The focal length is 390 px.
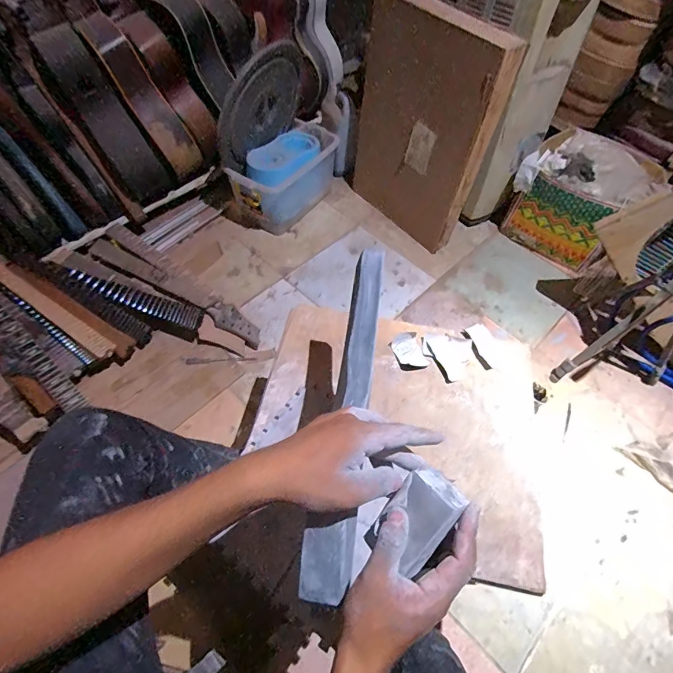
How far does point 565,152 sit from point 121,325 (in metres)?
1.633

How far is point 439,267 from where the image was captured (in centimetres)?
145.4

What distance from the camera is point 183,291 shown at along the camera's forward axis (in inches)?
48.99

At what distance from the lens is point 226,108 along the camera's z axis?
123.3 centimetres

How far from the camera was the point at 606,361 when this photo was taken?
1282 millimetres

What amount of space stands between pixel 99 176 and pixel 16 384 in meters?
0.751

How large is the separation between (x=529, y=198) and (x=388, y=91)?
0.606 m

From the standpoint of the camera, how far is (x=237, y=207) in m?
1.443

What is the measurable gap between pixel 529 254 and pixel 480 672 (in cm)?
129.8

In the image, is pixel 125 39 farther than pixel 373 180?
No

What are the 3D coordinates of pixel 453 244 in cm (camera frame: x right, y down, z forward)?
(45.1, -35.5, 150.7)

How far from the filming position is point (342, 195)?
1596mm

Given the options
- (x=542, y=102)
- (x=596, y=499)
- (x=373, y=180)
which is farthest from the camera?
(x=373, y=180)

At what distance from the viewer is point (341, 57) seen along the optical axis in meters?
1.747

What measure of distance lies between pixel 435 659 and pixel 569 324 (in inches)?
43.79

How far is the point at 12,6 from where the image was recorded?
105.4cm

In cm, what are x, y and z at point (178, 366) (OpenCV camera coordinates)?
(-47.8, 9.0, 118.1)

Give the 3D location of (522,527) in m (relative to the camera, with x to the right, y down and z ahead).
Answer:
(0.299, 0.307, 0.625)

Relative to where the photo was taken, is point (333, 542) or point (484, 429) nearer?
point (333, 542)

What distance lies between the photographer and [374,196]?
1.600 m

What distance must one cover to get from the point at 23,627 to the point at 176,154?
1.455m

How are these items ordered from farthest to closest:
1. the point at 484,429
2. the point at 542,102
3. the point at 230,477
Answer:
the point at 542,102 → the point at 484,429 → the point at 230,477
